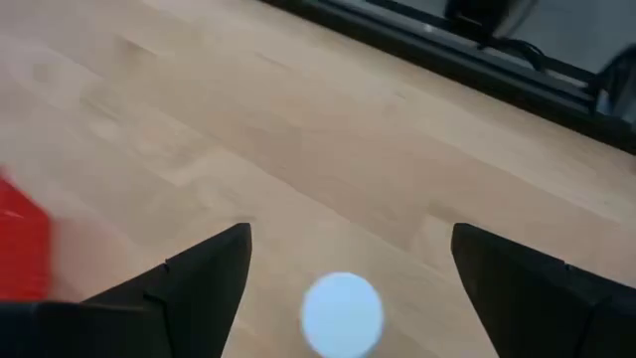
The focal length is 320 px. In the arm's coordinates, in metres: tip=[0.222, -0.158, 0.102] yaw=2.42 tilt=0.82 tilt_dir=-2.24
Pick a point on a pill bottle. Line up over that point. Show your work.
Pill bottle: at (343, 313)
Where the gripper would land: (345, 285)
Error right in the image ≈ -0.002 m
Error up in the image ≈ -0.016 m
Image right, in the arm's axes = (cos(yaw), sin(yaw)) = (cos(2.42), sin(2.42)) = (-0.751, 0.661)
Image up, in the arm's axes = (-sin(yaw), cos(yaw)) = (-0.661, -0.751)
Move = error right · image right + error up · image up = -0.002 · (-0.751, 0.661) + (-0.016) · (-0.661, -0.751) = (0.012, 0.011) m
Goal = tip + move = (0.222, -0.158) + (0.012, 0.011) = (0.234, -0.147) m
Distance to move = √(0.012² + 0.011²) = 0.016 m
Already lined up (within 0.02 m)? 0.016 < 0.02, so yes
